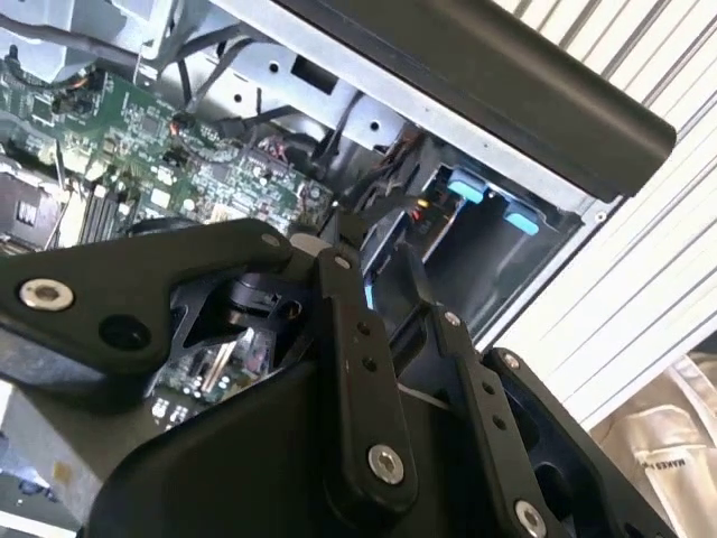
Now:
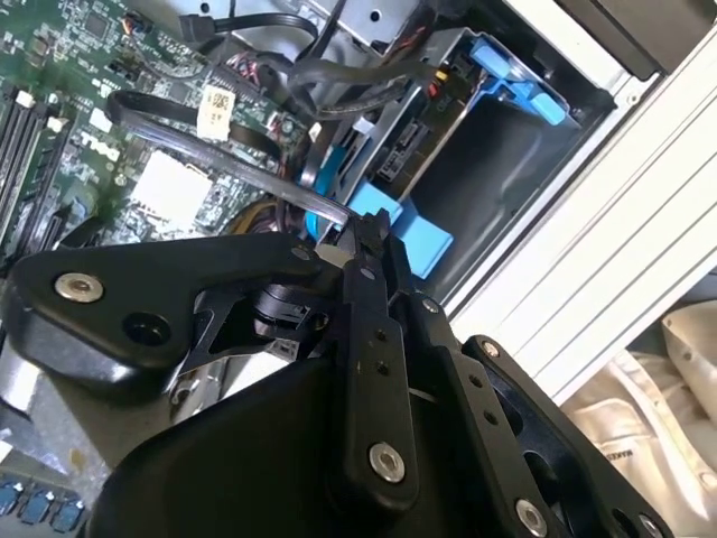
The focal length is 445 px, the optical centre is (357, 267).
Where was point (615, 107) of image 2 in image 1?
[583, 223]
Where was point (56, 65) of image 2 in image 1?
[122, 159]
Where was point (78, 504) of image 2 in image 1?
hidden
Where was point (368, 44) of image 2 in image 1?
[370, 147]
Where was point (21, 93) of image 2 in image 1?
[98, 186]
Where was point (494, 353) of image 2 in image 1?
on the gripper
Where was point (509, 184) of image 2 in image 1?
[504, 266]
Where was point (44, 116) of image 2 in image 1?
[115, 201]
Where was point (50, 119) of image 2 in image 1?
[121, 205]
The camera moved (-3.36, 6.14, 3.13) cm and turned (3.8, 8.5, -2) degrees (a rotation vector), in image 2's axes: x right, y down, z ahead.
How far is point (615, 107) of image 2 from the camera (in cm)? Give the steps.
In image 1: (583, 223)
Lens distortion: small
With the camera's turn undone = (583, 223) rotated by (-3.8, -8.5, 2) degrees = (505, 261)
Shift in y = 261 - 107 = 154 px
Pixels from centre = 261 - 267 = -6 px
Depth = (focal length * move down - pixels from centre * move ahead) / shift = (445 * 6.14 - (-6) * 3.13) / 154 = (2732.3 - (-18.78)) / 154 = 2751.08 / 154 = 17.9 cm
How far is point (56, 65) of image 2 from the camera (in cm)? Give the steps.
In image 1: (122, 159)
Lens distortion: small
With the camera's turn undone = (122, 159) rotated by (-3.8, -8.5, 2) degrees = (38, 171)
Shift in y = 171 - 65 = 106 px
Pixels from centre = 171 - 267 = -96 px
Depth = (focal length * move down - pixels from centre * move ahead) / shift = (445 * 6.14 - (-96) * 3.13) / 106 = (2732.3 - (-300.48)) / 106 = 3032.78 / 106 = 28.6 cm
